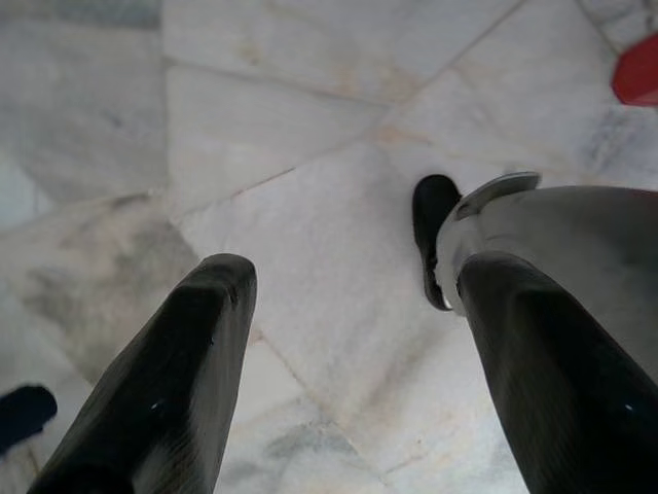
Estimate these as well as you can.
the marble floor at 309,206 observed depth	0.623 metres
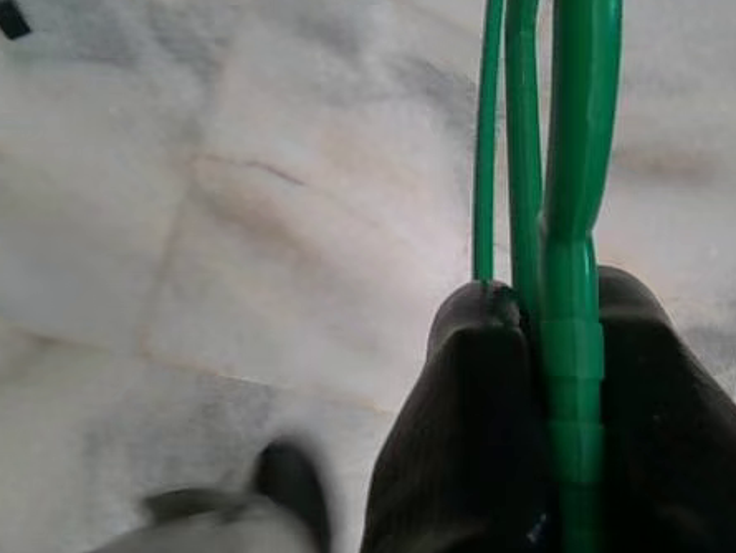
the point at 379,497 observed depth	0.063 metres
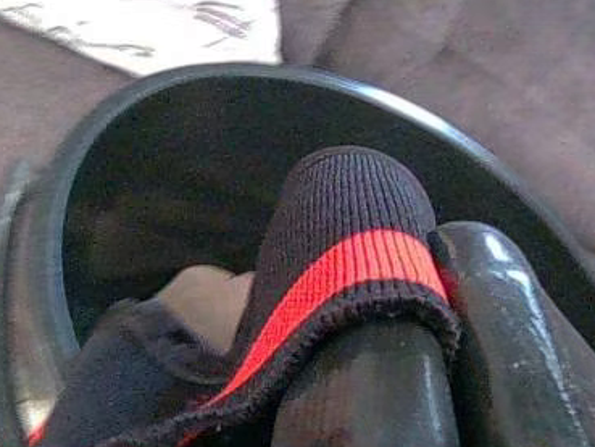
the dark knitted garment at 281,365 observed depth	0.062 metres
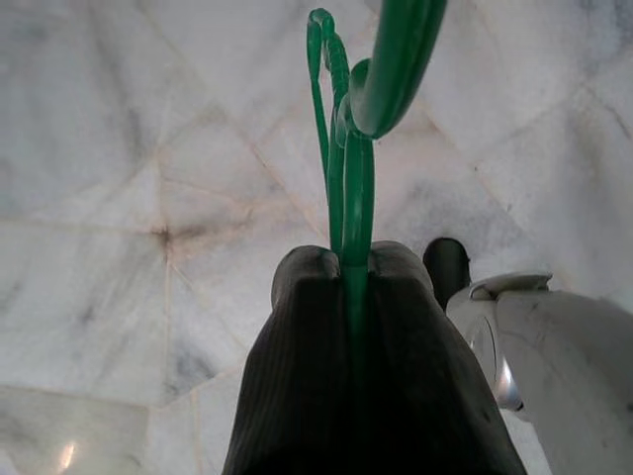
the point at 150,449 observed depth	0.699 metres
